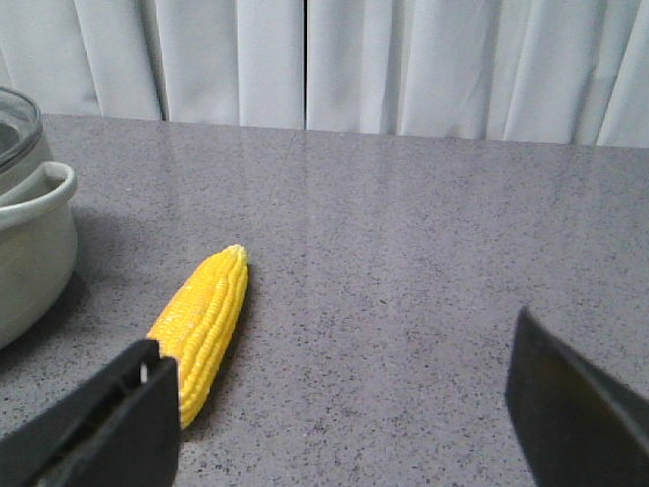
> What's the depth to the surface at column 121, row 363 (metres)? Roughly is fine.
0.10 m
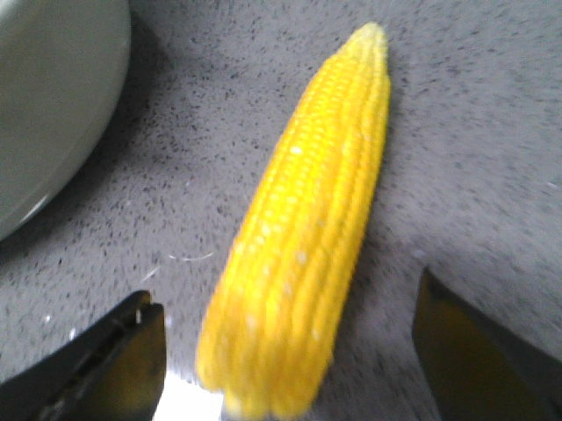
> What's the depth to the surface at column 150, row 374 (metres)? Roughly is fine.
0.11 m
